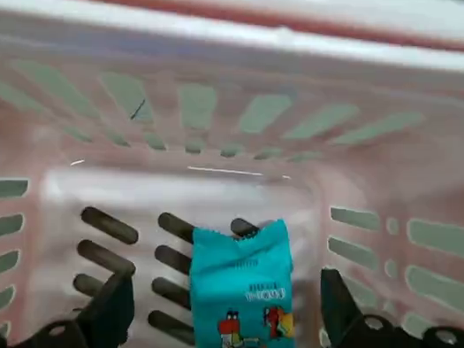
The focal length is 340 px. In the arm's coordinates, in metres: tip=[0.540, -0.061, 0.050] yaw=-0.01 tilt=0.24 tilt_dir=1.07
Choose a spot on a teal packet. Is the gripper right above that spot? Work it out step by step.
Teal packet: at (241, 293)
Where the gripper would land: (228, 267)
Error right in the image ≈ 0.006 m
Error up in the image ≈ -0.012 m
Image right, in the arm's axes = (cos(yaw), sin(yaw)) = (cos(-0.01), sin(-0.01)) = (1.000, -0.010)
Image up, in the arm's axes = (-sin(yaw), cos(yaw)) = (0.010, 1.000)
Move = error right · image right + error up · image up = 0.006 · (1.000, -0.010) + (-0.012) · (0.010, 1.000) = (0.006, -0.012) m
Target = tip + move = (0.540, -0.061) + (0.006, -0.012) = (0.546, -0.073) m
Length of the move = √(0.006² + (-0.012)²) = 0.013 m
Lined up (within 0.02 m)? 0.013 < 0.02, so yes
